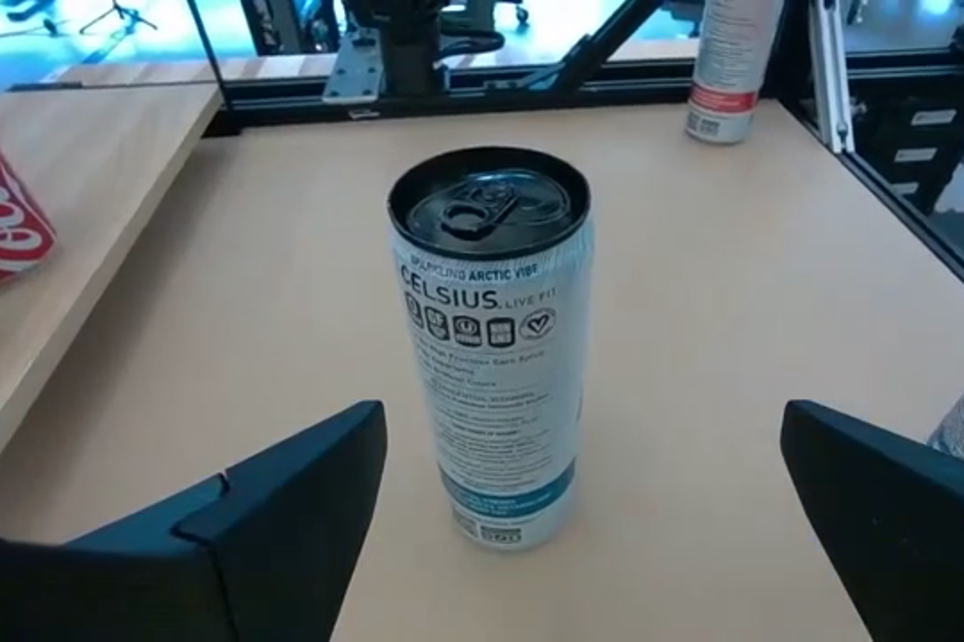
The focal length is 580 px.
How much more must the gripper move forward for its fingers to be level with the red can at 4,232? Estimated 18.0 centimetres.
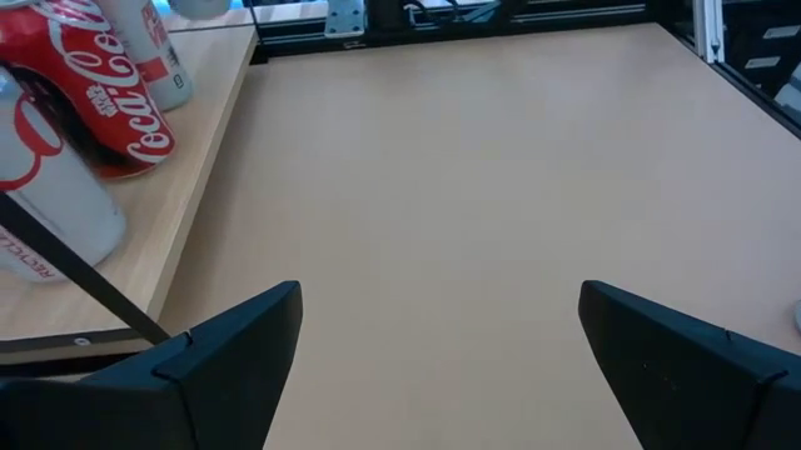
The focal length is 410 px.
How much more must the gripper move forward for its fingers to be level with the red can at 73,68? Estimated 15.4 centimetres.
